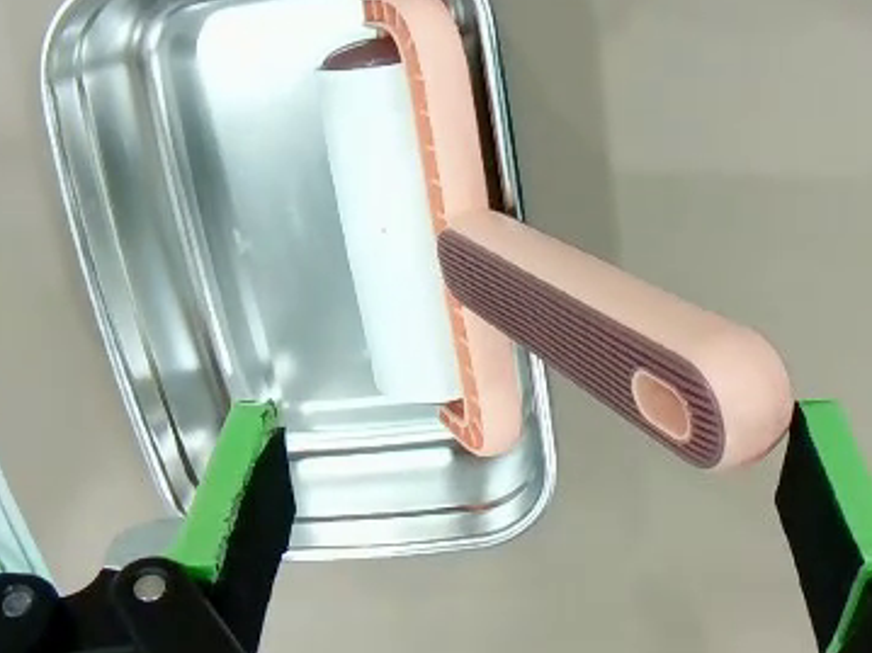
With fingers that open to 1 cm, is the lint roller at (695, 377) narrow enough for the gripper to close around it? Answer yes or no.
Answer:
No
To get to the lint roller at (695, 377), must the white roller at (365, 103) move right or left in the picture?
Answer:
Right
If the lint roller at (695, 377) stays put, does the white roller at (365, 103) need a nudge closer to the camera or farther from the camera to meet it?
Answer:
Closer
